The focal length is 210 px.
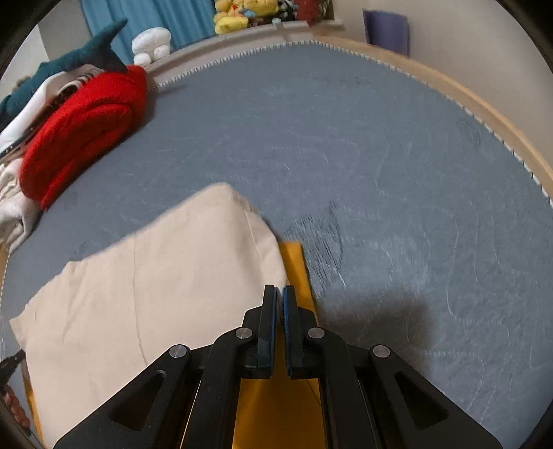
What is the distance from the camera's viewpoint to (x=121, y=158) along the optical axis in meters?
0.404

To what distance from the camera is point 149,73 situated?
647 mm

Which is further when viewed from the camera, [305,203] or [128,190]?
[128,190]

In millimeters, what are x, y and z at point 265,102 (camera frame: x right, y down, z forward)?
(-24, -266, 374)

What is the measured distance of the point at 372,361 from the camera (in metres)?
0.061

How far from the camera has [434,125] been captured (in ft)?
0.875

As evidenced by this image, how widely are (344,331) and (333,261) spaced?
6.3 cm

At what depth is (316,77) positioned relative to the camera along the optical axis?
1.382ft

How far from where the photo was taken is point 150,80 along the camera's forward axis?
2.227ft

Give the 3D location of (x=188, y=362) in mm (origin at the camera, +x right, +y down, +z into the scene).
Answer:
(-32, 47, 62)

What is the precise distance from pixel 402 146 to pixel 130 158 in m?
0.536

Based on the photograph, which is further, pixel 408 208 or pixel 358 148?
pixel 358 148

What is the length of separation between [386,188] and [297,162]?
0.380 ft

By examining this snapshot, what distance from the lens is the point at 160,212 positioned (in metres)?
0.264

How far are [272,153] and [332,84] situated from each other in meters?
0.285

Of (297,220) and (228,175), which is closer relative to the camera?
(297,220)

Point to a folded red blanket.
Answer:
(80,131)

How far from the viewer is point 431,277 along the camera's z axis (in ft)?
0.520
